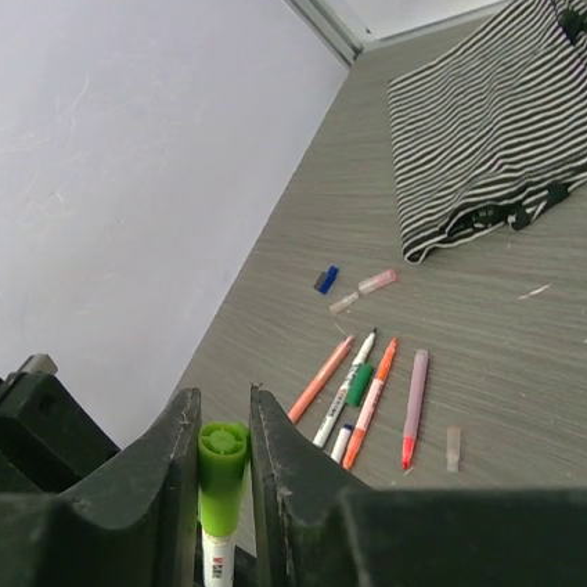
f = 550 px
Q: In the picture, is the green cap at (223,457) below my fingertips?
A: yes
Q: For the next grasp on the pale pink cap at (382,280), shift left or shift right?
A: right
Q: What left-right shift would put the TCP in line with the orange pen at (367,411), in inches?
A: right: 5.0
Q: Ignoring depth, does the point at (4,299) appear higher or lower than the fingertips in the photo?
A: higher
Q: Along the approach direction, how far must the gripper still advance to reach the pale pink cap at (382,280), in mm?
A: 311
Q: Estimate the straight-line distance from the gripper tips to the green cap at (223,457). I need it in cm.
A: 2.6
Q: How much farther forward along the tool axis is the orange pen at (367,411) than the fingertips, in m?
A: 0.178
